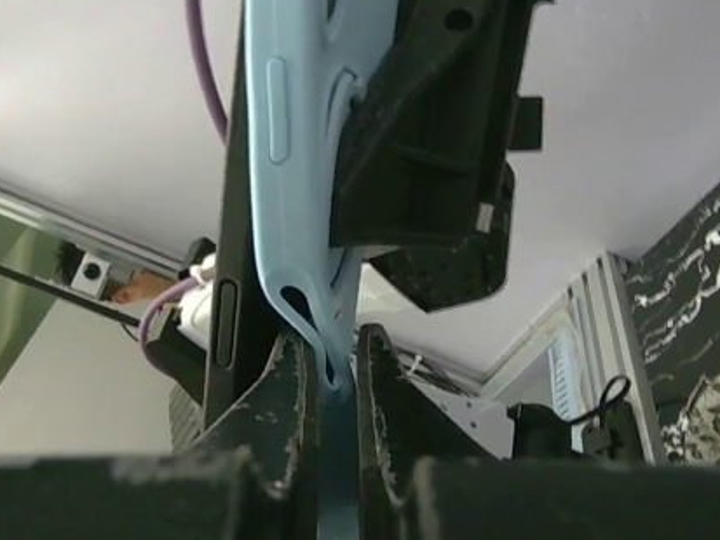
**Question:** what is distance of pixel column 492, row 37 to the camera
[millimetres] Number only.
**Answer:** 201

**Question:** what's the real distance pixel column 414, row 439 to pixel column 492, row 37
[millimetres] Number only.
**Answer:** 152

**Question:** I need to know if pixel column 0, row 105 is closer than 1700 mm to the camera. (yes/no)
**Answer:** Yes

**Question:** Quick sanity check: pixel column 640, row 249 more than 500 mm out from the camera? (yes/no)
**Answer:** Yes

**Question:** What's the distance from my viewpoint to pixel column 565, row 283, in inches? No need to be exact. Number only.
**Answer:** 35

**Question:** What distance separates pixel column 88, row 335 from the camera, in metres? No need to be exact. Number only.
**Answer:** 2.46

